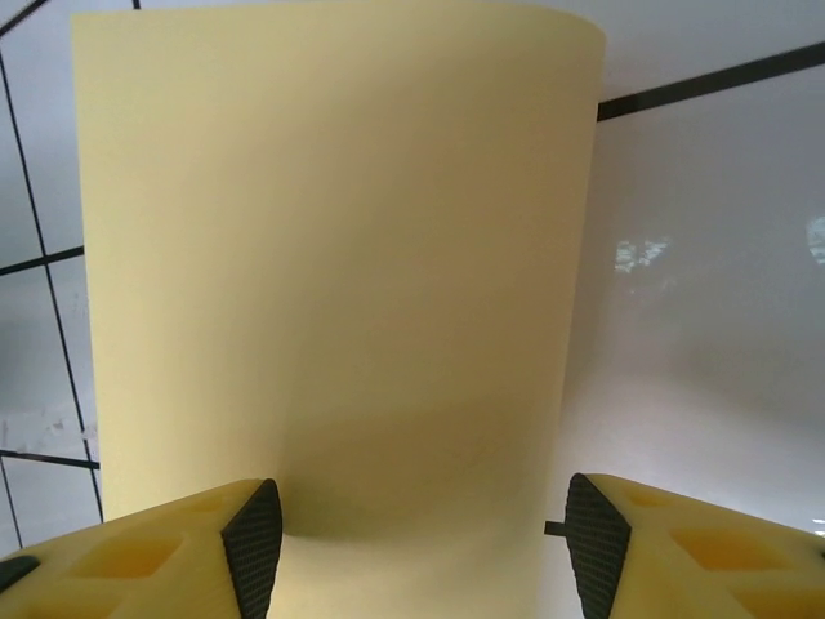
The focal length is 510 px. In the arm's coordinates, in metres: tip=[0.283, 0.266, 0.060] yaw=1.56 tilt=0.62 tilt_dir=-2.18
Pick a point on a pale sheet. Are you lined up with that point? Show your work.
Pale sheet: at (335, 258)
Spot straight below the gripper: (423, 503)
Error right in the picture ≈ -0.010 m
Error up in the picture ≈ 0.045 m
Picture right, in the arm's axes = (cos(yaw), sin(yaw)) = (cos(1.56), sin(1.56)) = (0.011, 1.000)
Picture up, in the arm's axes = (-sin(yaw), cos(yaw)) = (-1.000, 0.011)
Move = error right × picture right + error up × picture up = -0.010 × (0.011, 1.000) + 0.045 × (-1.000, 0.011) = (-0.045, -0.010) m
New position = tip + move = (0.283, 0.266) + (-0.045, -0.010) = (0.238, 0.256) m
Distance to move = √((-0.045)² + (-0.010)²) = 0.046 m
Lined up (within 0.02 m)? 0.046 ≥ 0.02, so no
